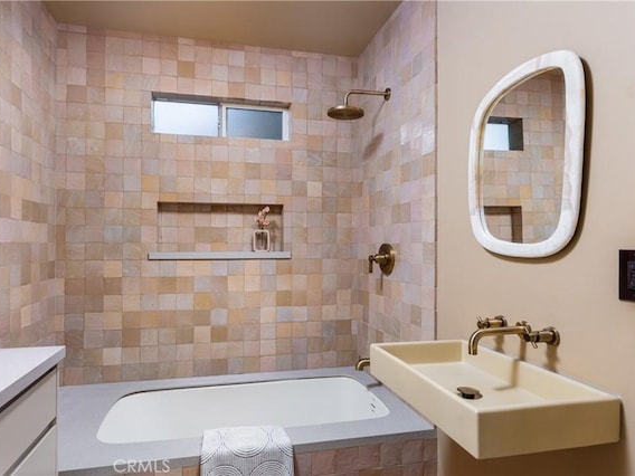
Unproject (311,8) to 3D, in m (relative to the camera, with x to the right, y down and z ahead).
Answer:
(-0.04, -1.25, 2.22)

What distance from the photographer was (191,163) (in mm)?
2504

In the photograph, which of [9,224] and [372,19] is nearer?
[9,224]

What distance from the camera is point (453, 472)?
5.76ft

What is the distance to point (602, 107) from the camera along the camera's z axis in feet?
3.62

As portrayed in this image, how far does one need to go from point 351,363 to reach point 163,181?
1.71 metres

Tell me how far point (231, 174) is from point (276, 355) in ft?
3.95

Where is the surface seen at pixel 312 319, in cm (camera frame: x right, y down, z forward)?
(-4, 54, 272)

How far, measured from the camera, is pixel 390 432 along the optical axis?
1.80 m

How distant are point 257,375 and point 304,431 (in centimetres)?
85

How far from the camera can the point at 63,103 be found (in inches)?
92.1

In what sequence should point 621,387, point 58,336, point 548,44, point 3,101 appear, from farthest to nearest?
point 58,336 > point 3,101 > point 548,44 > point 621,387

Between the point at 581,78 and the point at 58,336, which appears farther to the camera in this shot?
the point at 58,336

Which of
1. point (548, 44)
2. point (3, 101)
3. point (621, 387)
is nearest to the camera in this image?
point (621, 387)

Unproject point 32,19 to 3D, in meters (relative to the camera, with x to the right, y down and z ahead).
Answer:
(-1.45, -1.12, 2.04)

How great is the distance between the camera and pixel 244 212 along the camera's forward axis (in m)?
2.67

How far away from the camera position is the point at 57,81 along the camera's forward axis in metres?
2.33

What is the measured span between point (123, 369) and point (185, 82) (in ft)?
5.91

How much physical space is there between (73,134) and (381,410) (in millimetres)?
2329

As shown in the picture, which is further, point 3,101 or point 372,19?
point 372,19

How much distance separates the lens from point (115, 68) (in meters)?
2.41

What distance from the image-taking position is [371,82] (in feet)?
8.51

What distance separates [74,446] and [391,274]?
66.8 inches
